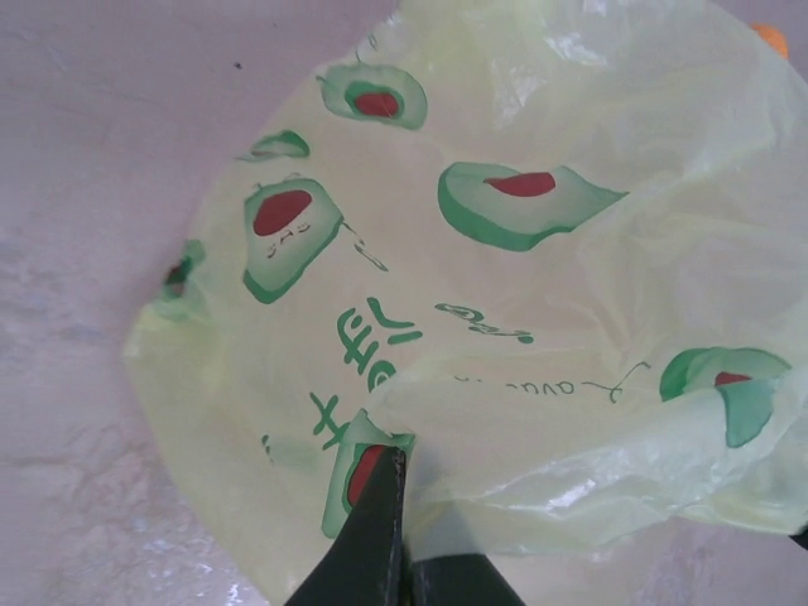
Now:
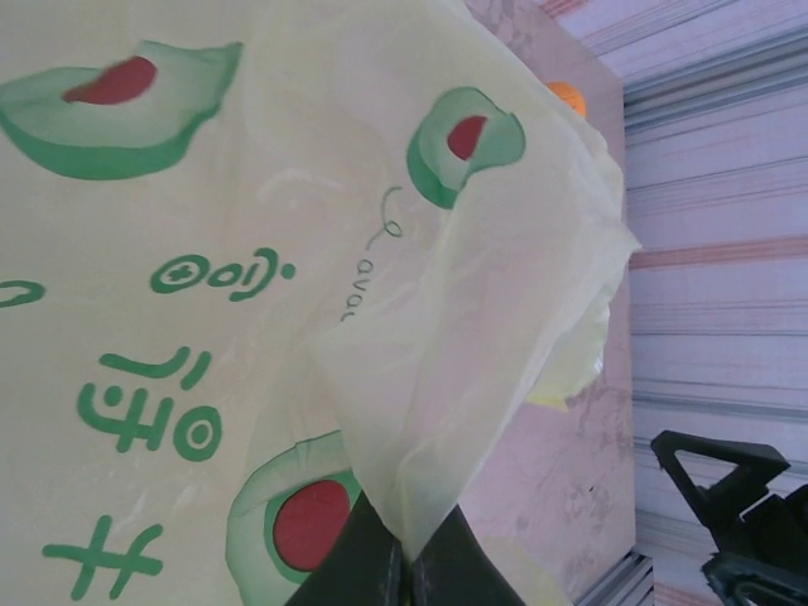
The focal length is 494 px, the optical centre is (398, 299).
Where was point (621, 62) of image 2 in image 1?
out of view
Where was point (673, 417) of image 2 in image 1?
out of view
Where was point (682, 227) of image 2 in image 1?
out of view
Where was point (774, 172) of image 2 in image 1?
out of view
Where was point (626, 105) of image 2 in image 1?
out of view
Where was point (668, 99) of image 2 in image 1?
out of view
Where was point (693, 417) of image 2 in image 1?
out of view
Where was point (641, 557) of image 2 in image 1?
out of view
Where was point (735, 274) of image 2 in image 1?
out of view
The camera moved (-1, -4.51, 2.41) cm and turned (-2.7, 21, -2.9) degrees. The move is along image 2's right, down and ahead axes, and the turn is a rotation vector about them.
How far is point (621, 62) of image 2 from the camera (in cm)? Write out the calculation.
Match in image 1: out of view, so can't triangulate
Depth by eye ≈ 70.1 cm
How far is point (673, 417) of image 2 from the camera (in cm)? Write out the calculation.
Match in image 1: out of view, so can't triangulate
Depth by eye ≈ 75.6 cm
